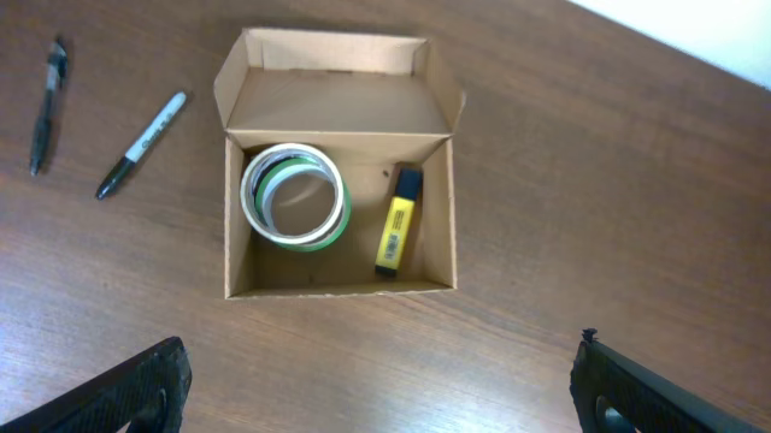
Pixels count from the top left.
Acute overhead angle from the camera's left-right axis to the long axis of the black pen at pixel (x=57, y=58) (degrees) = 81
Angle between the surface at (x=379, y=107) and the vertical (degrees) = 46
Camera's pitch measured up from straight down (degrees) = 9
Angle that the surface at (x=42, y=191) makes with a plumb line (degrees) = 90
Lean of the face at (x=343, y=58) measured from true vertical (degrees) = 46
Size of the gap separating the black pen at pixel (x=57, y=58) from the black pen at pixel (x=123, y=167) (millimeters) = 59
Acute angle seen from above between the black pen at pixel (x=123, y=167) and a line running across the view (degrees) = 55
